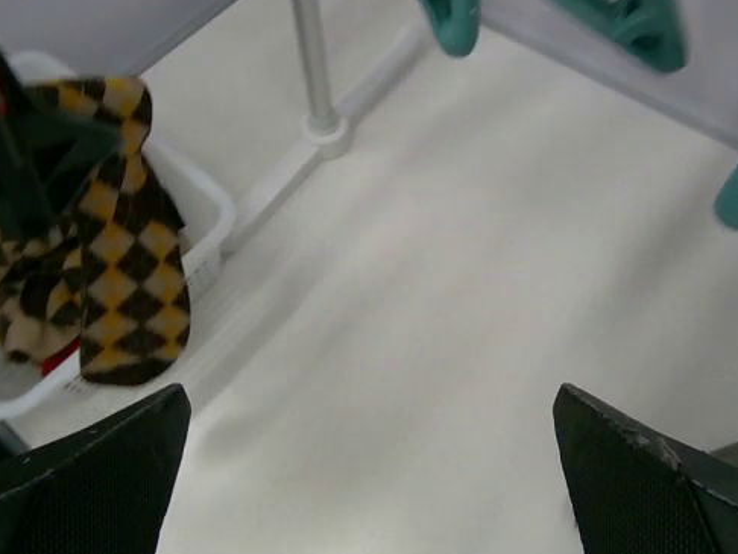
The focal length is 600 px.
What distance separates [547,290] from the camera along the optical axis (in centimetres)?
58.5

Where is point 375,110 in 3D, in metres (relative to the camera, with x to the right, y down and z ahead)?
(0.008, -0.196, 0.716)

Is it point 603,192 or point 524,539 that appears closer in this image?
point 524,539

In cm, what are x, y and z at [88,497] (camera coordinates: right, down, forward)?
(-4.6, 3.7, 9.7)

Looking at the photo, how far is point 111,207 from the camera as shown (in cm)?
40.8

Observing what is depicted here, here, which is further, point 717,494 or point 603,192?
point 603,192

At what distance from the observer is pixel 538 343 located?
0.557 m

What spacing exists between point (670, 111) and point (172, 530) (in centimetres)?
68.9

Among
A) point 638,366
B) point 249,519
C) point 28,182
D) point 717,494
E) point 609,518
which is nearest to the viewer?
point 717,494

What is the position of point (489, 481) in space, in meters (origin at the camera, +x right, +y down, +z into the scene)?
(0.103, 0.176, 0.497)

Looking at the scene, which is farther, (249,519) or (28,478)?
(249,519)

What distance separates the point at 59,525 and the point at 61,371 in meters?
0.419

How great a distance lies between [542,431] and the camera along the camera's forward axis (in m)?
0.516

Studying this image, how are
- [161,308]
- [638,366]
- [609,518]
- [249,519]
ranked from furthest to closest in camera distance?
[638,366] → [249,519] → [161,308] → [609,518]

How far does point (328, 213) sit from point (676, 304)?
0.364 meters

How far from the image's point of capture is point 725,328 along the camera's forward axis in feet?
1.817

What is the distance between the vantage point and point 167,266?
444 millimetres

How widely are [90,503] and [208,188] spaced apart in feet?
1.539

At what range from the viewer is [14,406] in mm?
447

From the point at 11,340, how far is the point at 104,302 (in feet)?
0.478

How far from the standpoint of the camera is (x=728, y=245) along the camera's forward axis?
599mm

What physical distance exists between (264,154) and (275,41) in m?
0.187

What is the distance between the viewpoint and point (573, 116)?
696mm
